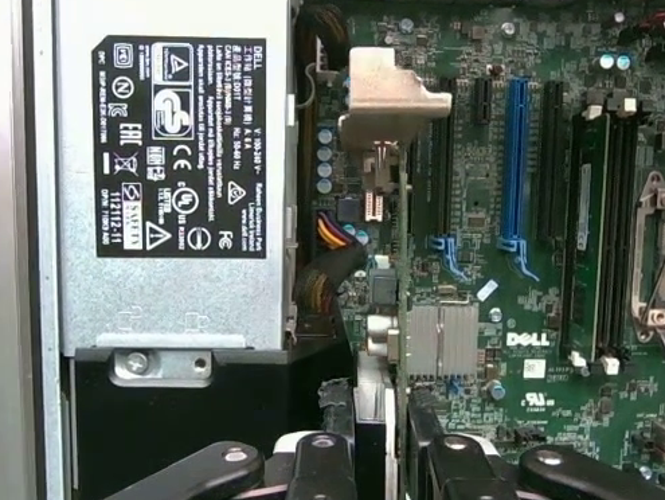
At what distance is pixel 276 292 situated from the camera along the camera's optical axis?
0.532 ft

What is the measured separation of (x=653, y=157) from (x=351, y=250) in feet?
0.653

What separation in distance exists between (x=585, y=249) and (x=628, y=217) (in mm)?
41

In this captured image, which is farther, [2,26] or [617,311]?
[617,311]

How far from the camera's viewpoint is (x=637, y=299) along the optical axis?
315mm

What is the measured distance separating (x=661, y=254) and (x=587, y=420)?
11.0cm

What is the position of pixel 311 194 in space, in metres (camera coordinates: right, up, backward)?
(-0.012, 0.032, -0.299)

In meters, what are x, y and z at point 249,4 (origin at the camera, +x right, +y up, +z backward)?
(-0.024, 0.071, -0.153)

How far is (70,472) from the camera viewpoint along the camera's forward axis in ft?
0.544

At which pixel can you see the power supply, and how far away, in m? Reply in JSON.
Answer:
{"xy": [180, 132], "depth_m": 0.155}

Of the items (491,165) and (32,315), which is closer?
(32,315)

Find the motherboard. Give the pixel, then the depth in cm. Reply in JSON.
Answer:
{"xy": [542, 186], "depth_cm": 30.3}

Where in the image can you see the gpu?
[398, 304]

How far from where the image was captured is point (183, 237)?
0.158m

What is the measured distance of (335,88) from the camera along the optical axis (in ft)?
0.974

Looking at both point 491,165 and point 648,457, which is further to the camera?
point 648,457

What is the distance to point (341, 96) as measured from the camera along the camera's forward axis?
297 mm

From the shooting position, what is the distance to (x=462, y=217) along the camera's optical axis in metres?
0.307

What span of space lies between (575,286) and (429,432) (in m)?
0.217

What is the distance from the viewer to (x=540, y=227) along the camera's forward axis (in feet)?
0.999
